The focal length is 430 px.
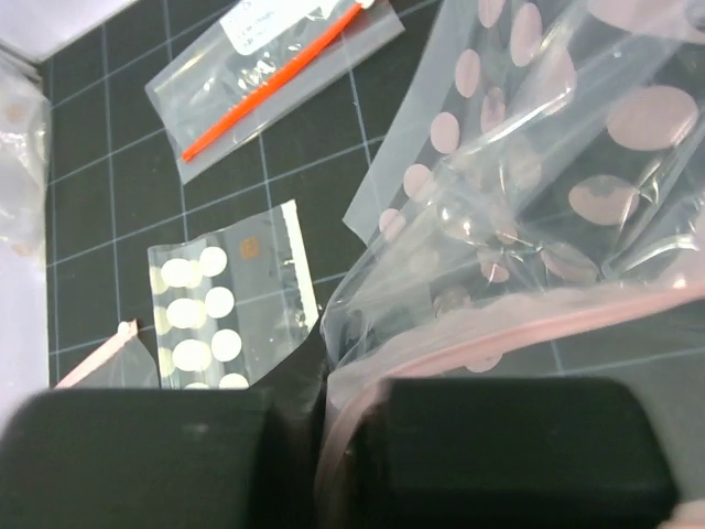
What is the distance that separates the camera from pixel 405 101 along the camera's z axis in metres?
0.368

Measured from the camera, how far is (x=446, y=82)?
359 millimetres

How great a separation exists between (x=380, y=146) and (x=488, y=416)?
0.357 meters

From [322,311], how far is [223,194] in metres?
0.163

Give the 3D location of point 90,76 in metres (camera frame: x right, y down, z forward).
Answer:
(-0.332, -0.241, 0.541)

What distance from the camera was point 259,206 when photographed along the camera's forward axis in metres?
0.411

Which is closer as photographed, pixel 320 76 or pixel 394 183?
pixel 394 183

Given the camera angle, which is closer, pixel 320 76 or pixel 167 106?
pixel 320 76

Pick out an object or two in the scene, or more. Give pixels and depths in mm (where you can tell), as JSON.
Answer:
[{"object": "zip-top bag", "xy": [529, 165]}, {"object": "orange-red stick", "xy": [277, 77], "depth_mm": 418}]

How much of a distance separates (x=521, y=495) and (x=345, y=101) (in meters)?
0.398

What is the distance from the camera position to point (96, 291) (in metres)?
0.483

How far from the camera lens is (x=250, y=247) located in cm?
40.7

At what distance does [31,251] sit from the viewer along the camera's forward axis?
531 millimetres

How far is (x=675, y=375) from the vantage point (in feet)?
0.885

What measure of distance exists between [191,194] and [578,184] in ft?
1.178

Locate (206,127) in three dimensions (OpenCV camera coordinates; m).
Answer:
(-0.152, -0.144, 0.445)

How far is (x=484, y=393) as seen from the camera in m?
0.034

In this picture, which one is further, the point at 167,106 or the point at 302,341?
the point at 167,106
